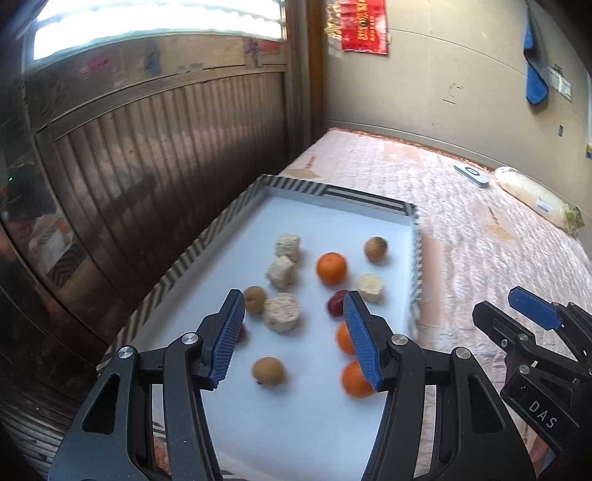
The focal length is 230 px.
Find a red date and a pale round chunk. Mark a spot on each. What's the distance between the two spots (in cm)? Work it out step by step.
Red date: at (336, 303), depth ≈ 18.8 cm
Pale round chunk: at (282, 309), depth ≈ 18.2 cm
Offset in the image plane ≈ 4.6 cm
Depth offset = 18.8 - 18.2 = 0.6 cm
Total distance = √(offset in the image plane² + depth offset²) = √(4.6² + 0.6²) = 4.6 cm
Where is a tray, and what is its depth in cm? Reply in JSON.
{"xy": [300, 430], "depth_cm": 12.5}
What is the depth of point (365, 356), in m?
0.077
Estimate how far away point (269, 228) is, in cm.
28.9
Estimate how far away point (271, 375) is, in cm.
14.1
